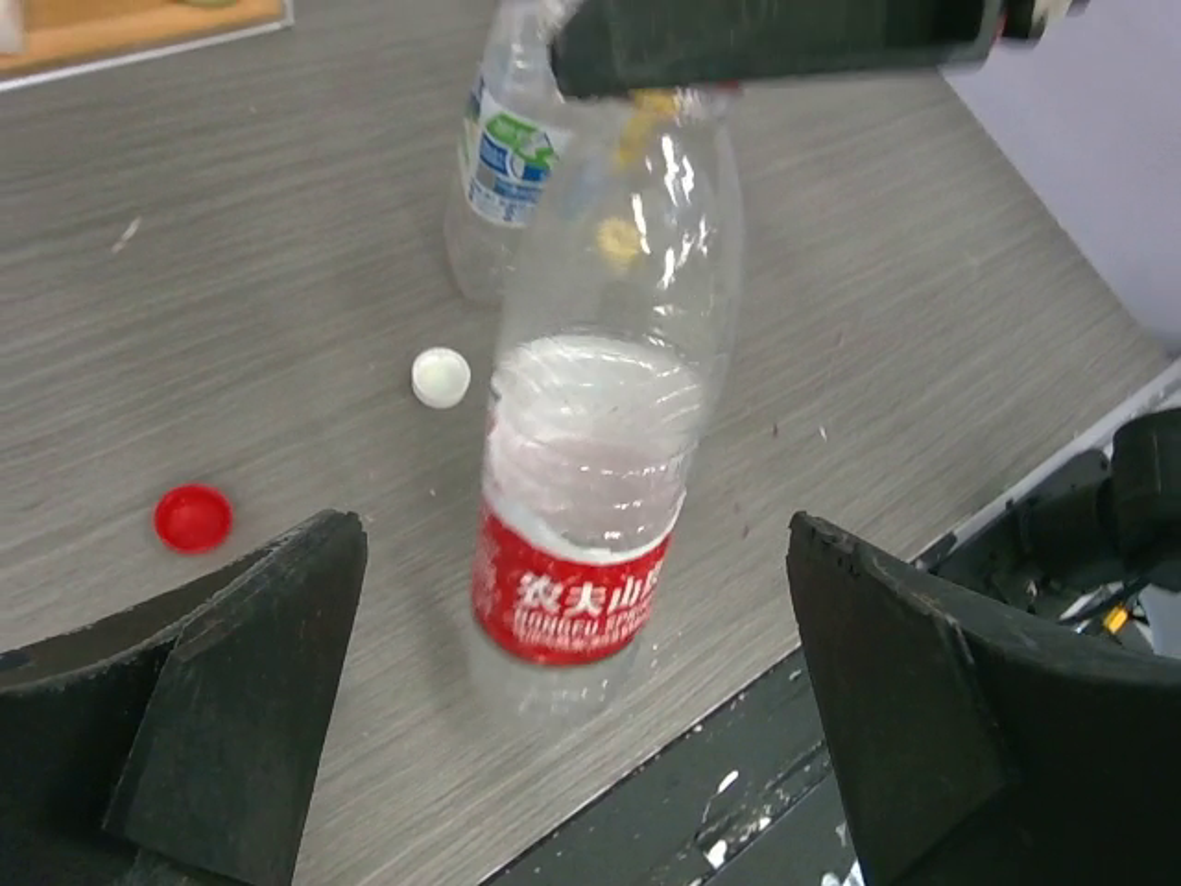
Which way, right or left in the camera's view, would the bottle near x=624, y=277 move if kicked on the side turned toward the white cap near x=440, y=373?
right
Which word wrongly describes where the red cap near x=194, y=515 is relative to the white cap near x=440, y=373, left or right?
right
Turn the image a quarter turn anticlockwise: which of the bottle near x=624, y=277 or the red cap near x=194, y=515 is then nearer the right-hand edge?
the red cap
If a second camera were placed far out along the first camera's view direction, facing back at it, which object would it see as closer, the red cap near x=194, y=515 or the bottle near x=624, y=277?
the red cap
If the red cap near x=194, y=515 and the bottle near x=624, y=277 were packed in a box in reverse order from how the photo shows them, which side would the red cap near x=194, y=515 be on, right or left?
right
